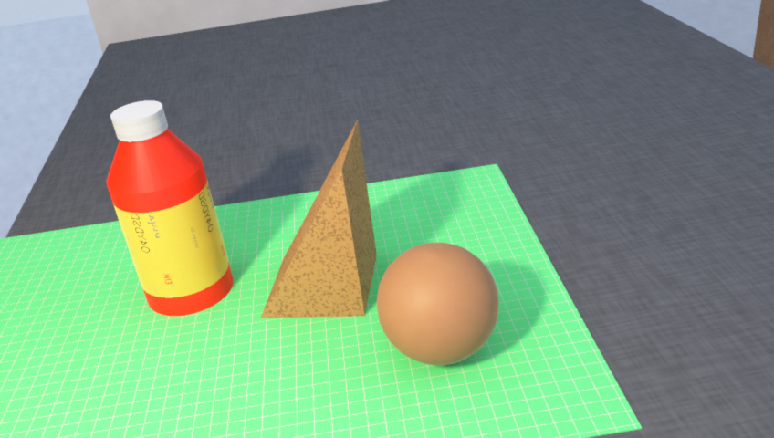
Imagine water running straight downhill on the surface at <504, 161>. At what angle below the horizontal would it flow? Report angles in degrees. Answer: 0 degrees
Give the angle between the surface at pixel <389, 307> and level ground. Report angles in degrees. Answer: 66 degrees
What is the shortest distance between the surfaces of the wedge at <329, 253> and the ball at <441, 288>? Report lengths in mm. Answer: 25 mm
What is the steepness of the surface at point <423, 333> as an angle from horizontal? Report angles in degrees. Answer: 79 degrees
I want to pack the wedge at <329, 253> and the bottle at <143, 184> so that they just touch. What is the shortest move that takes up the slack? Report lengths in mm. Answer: 28 mm
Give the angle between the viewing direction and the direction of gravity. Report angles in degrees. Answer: 59 degrees
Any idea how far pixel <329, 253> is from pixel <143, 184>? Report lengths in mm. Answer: 115 mm
